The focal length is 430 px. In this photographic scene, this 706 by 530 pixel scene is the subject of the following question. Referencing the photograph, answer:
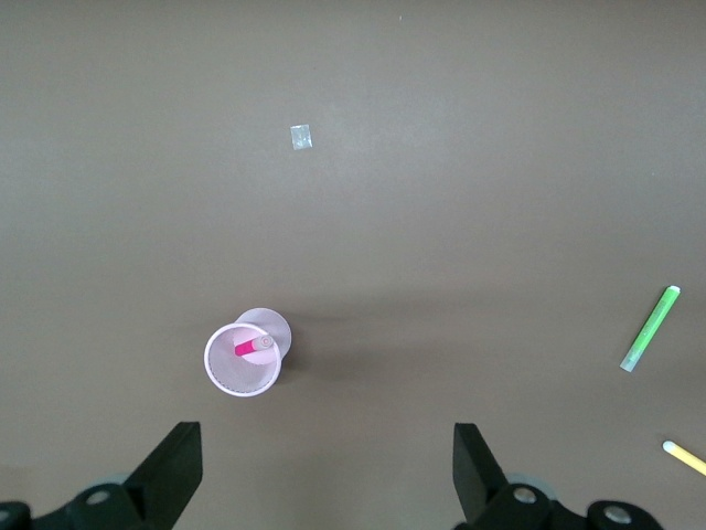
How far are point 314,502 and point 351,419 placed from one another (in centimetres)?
14.6

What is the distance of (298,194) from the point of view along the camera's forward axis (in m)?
0.569

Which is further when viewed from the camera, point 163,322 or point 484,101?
point 163,322

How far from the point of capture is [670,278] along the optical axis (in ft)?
1.903

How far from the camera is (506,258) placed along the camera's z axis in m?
0.579

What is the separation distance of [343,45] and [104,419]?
62.0cm

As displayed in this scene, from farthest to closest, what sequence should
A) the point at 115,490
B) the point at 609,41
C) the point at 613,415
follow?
the point at 613,415
the point at 609,41
the point at 115,490

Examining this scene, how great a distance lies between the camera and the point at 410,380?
0.606m

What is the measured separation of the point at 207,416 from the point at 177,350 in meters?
0.107

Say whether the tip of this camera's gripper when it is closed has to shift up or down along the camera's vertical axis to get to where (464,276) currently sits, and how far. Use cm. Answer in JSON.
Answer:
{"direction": "up", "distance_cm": 5.3}

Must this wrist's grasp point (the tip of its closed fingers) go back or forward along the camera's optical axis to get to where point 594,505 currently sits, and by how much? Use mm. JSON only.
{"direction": "back", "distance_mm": 66}

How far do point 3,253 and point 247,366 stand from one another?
0.372 m

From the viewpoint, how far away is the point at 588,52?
539 mm

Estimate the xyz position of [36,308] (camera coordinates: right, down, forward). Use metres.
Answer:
(-0.450, 0.055, 0.597)

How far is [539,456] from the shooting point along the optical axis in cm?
62.1

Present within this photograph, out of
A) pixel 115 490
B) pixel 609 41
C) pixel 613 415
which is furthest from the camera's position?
pixel 613 415

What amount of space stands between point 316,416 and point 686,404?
0.531 metres

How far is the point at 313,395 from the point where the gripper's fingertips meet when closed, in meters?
0.465

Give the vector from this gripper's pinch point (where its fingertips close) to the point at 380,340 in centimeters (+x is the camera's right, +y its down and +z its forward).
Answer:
(4.3, 3.6, 43.4)

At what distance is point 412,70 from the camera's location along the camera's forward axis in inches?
21.43

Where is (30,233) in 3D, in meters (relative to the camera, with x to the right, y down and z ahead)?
(-0.447, -0.050, 0.581)

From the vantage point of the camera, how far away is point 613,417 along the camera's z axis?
0.611 meters

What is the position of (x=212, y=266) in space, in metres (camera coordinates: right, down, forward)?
(-0.198, -0.004, 0.585)

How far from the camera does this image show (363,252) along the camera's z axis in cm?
58.0

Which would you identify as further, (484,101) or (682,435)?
(682,435)

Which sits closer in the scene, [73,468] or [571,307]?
[571,307]

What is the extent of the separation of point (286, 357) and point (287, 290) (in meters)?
0.095
